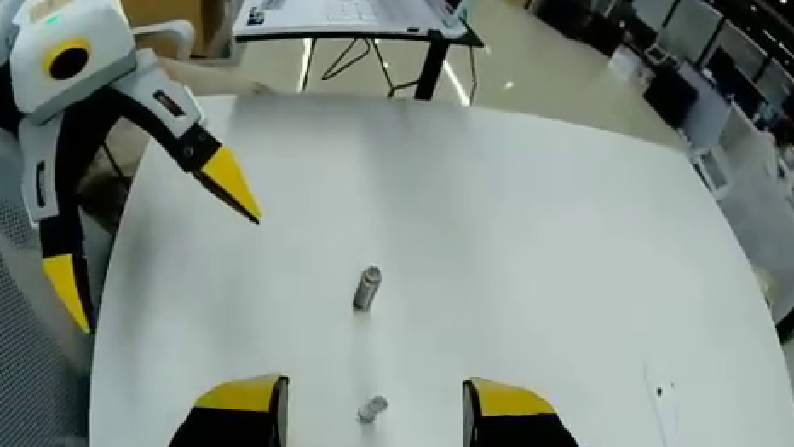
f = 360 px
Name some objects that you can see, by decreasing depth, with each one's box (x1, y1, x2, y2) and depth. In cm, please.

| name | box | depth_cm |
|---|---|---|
| small metal cylinder | [353, 266, 382, 312] | 28.1 |
| small metal cylinder | [358, 396, 388, 425] | 21.2 |

